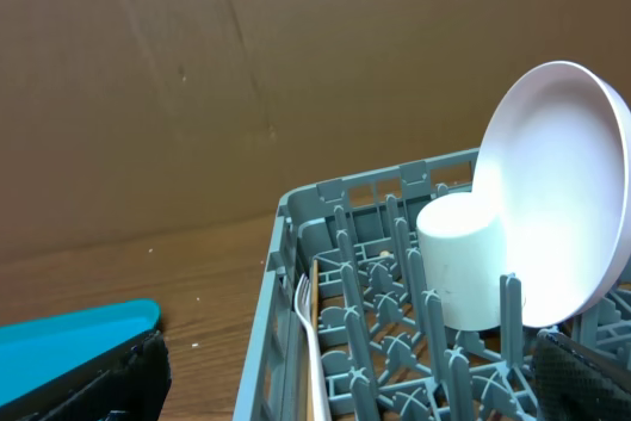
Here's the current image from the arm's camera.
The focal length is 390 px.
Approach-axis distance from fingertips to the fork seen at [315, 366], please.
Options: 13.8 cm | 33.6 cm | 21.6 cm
13.8 cm
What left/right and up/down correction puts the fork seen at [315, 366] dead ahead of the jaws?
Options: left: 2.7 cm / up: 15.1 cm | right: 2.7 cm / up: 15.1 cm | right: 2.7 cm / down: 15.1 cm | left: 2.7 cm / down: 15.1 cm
left: 2.7 cm / down: 15.1 cm
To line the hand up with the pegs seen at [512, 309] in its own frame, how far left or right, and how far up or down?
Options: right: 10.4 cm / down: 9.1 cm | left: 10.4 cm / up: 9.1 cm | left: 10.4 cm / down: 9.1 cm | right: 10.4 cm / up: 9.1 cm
right: 10.4 cm / down: 9.1 cm
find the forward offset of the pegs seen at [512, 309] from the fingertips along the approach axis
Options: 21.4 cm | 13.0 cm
13.0 cm
